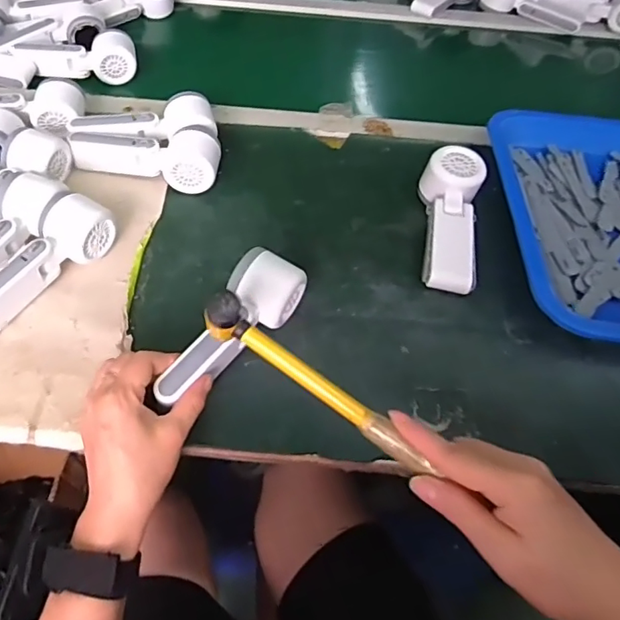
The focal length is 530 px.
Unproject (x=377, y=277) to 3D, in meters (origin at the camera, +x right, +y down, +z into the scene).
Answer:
(0.063, -0.036, 0.544)

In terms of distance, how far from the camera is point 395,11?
0.883 m

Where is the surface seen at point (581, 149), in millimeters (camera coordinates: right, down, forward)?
(335, -208, 704)

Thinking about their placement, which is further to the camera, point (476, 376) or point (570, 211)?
point (570, 211)

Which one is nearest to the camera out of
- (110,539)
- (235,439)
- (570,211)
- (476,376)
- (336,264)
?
(110,539)

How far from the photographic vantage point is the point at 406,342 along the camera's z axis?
1.662 ft

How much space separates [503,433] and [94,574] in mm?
320

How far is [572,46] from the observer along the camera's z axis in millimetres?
948

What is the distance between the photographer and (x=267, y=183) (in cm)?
59.8

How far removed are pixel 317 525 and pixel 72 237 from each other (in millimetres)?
365

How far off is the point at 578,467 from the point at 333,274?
248 millimetres

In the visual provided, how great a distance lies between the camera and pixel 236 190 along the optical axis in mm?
583

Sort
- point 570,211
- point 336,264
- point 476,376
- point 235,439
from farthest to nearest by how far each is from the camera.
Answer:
point 570,211 > point 336,264 > point 476,376 > point 235,439

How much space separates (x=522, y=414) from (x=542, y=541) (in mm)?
168

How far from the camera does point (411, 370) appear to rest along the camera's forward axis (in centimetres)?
49.2

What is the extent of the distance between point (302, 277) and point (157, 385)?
0.520 ft

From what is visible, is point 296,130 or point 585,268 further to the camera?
point 296,130

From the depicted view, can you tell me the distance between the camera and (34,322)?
443 mm

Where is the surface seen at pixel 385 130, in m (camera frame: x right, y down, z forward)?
(0.093, -0.234, 0.673)

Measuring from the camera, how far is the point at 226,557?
100.6 centimetres

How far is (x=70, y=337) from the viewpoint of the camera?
1.458 ft

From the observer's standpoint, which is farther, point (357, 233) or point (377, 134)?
point (377, 134)

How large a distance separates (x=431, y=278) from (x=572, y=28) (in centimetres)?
66.5
